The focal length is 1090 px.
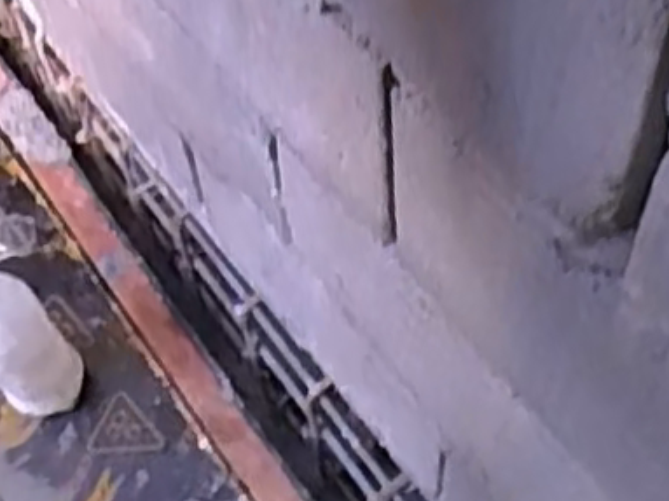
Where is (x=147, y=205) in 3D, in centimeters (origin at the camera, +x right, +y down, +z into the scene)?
(-25.7, -6.4, 152.4)

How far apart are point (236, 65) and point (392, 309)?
21.8 cm

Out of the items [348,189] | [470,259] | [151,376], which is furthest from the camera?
[151,376]

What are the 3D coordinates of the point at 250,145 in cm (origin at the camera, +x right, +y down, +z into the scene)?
(-7.1, -8.9, 92.8)

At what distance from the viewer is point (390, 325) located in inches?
33.40

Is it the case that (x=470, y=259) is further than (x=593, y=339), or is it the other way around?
(x=470, y=259)

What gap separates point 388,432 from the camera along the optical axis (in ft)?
3.46

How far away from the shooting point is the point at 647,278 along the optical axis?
1.527 feet

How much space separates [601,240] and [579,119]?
3.20 inches

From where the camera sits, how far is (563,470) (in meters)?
0.71

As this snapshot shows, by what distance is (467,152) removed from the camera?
1.813 ft

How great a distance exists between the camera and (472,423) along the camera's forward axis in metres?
0.82

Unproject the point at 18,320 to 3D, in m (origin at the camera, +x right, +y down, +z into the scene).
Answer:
(-0.329, 0.072, 1.165)

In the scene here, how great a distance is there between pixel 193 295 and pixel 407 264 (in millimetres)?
851

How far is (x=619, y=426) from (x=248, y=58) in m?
0.37

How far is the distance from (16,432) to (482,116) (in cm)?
96.7

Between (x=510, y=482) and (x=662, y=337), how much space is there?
0.36 meters

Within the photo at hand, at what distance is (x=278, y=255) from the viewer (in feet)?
3.36

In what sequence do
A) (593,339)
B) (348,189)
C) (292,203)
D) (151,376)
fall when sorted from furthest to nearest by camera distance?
1. (151,376)
2. (292,203)
3. (348,189)
4. (593,339)

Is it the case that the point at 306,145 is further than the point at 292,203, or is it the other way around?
the point at 292,203

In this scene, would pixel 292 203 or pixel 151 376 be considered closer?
pixel 292 203

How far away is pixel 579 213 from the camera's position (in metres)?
0.48

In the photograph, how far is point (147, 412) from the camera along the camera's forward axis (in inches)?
51.95
